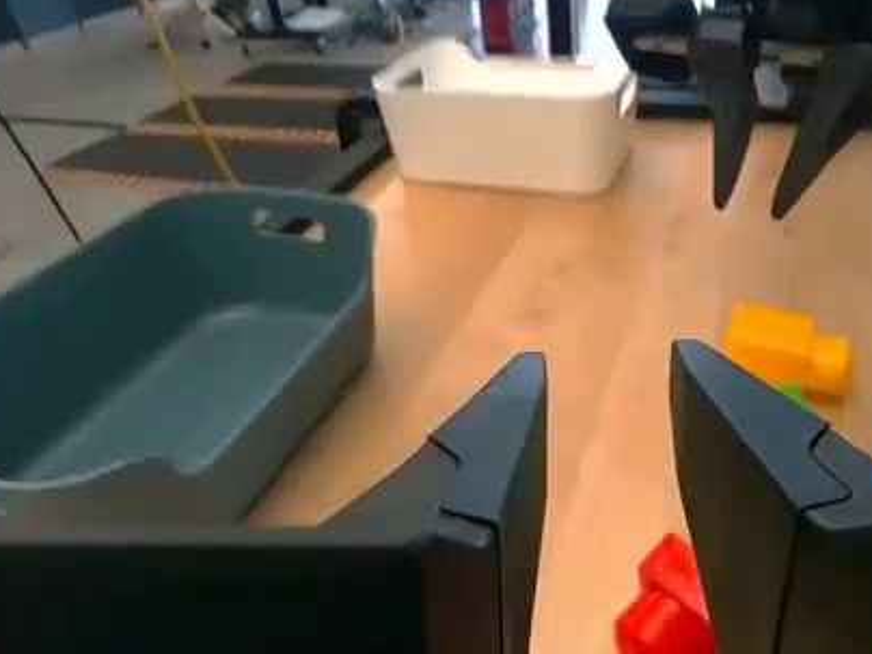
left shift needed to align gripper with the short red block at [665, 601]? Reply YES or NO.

NO

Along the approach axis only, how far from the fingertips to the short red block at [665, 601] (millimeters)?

76

